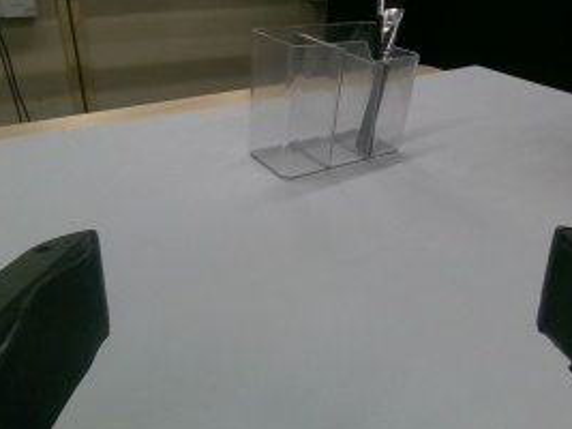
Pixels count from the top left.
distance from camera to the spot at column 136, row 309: 23.0 centimetres
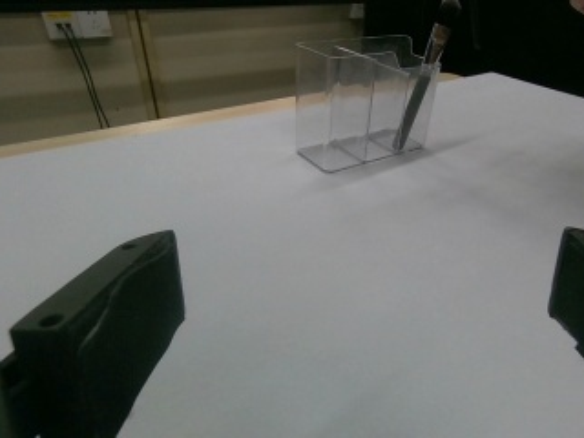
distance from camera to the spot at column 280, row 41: 159.5 centimetres
